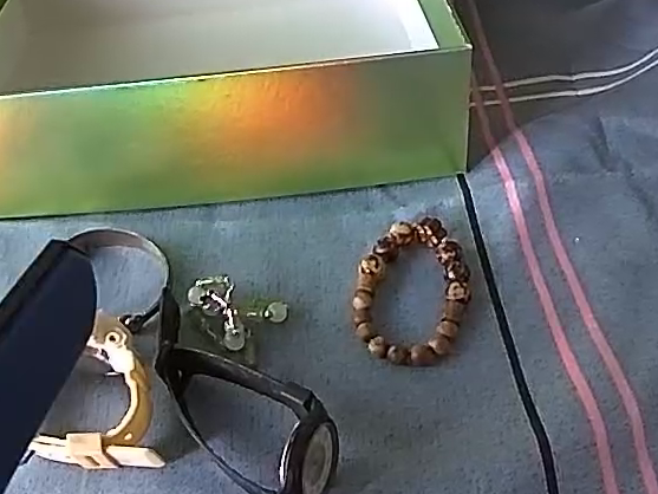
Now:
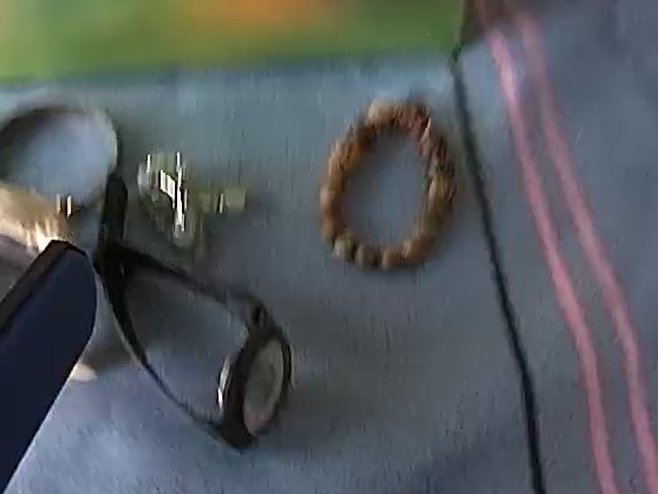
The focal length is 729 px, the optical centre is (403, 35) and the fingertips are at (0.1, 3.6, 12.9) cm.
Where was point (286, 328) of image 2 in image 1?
[332, 414]
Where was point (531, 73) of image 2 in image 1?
[532, 187]
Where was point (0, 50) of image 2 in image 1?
[49, 186]
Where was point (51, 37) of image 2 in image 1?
[96, 172]
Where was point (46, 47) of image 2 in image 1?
[92, 182]
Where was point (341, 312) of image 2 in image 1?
[377, 403]
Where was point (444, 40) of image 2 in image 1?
[453, 163]
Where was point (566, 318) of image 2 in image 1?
[576, 393]
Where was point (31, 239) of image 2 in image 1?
[101, 348]
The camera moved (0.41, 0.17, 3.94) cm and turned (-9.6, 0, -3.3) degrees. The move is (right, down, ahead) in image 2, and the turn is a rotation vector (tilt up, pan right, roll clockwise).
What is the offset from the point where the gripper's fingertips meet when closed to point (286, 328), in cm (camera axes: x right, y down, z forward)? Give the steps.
Match in image 1: (332, 414)
Lens distortion: too large to triangulate
Estimated depth: about 21.6 cm
Right of the camera: about -3.7 cm
Down from the camera: about 9.3 cm
Offset = (right, down, depth) - fingertips = (-3.7, 9.3, 21.6) - (0.1, 3.6, 12.9) = (-3.8, 5.7, 8.7) cm
Between the fingers? no
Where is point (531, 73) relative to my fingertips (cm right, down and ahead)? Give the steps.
Match in image 1: (532, 187)
Lens distortion: small
With the camera's turn undone = (532, 187) rotated by (9.6, 0, 3.3) degrees = (524, 70)
Parallax in x = 524 - 531 = -7 px, too small to triangulate
Estimated depth: about 30.8 cm
Right of the camera = (x - centre x) * depth / focal length = (531 - 403) * 30.8 / 729 = 5.4 cm
Down from the camera = (y - centre y) * depth / focal length = (73 - 35) * 30.8 / 729 = 1.6 cm
Offset = (right, down, depth) - fingertips = (5.4, 1.6, 30.8) - (0.1, 3.6, 12.9) = (5.3, -2.0, 17.9) cm
Between the fingers? no
